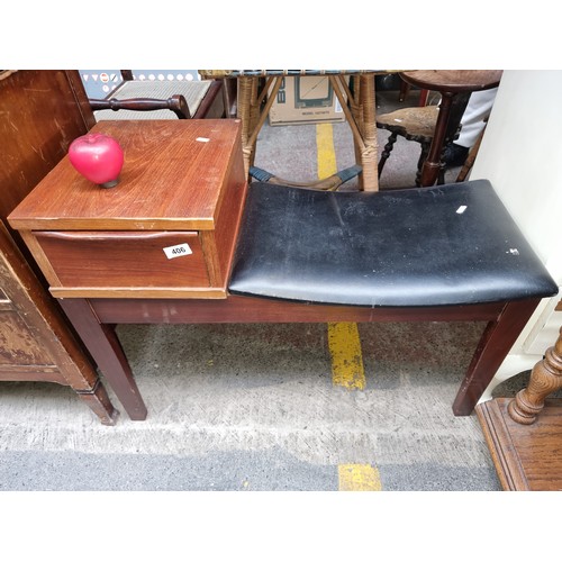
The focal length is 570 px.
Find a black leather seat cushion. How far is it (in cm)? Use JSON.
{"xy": [384, 247], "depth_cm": 106.4}
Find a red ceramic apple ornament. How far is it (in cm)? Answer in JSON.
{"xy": [97, 159], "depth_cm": 89.5}
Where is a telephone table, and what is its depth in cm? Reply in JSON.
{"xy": [274, 250], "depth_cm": 105.2}
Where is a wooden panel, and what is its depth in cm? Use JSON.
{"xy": [273, 313], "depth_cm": 102.9}
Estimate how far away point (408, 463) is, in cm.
117.5
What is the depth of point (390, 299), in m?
0.975
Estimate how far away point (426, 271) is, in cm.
100.7
